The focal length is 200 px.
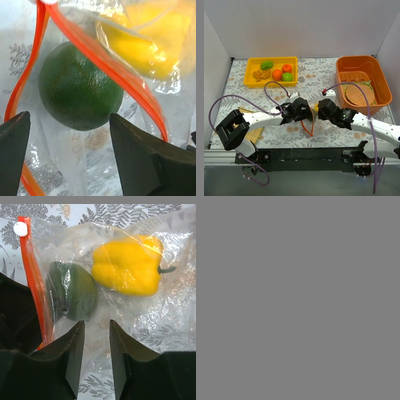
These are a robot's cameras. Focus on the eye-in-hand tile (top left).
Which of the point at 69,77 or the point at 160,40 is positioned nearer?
the point at 69,77

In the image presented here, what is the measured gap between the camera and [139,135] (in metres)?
0.103

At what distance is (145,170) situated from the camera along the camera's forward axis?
0.273 feet

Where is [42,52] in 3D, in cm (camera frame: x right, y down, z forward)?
(-4.8, -4.0, 17.2)

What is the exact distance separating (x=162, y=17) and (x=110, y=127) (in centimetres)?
9.8

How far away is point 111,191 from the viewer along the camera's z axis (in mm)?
302

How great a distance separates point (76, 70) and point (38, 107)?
0.249ft

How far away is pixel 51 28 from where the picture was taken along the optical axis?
0.170 metres

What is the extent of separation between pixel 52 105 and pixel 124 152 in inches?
2.27

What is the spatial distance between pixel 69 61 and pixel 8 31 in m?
0.061

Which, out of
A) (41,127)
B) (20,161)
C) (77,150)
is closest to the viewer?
(20,161)

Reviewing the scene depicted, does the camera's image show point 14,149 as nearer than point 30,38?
Yes

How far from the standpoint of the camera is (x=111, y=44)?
0.549 feet

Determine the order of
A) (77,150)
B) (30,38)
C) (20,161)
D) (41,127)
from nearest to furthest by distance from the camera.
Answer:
(20,161) < (30,38) < (41,127) < (77,150)

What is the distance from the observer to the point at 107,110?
5.62 inches

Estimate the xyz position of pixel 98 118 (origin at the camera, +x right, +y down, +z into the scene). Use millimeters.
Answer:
(0, 14, 143)

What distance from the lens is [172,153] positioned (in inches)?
3.21

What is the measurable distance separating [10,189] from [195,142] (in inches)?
5.52

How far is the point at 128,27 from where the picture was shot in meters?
0.163

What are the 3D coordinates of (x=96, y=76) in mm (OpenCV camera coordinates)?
(-1, -14, 131)

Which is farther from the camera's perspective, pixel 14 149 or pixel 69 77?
pixel 69 77

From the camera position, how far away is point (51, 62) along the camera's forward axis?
13.9 centimetres

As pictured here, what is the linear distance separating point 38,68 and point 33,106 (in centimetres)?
3.6
